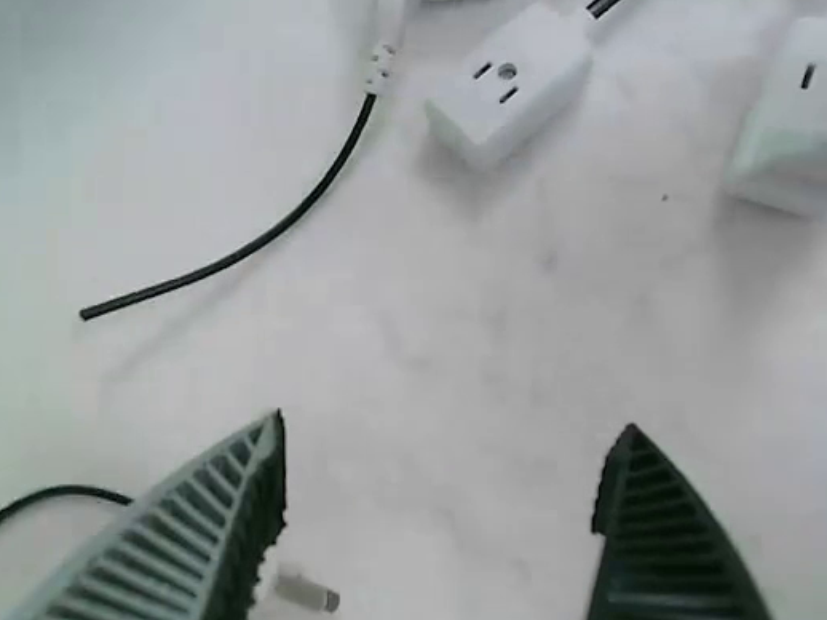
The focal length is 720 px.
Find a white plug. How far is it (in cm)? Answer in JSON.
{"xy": [783, 168], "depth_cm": 20.0}
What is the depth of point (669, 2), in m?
0.23
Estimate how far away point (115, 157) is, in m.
0.29
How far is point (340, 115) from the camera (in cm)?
26.0
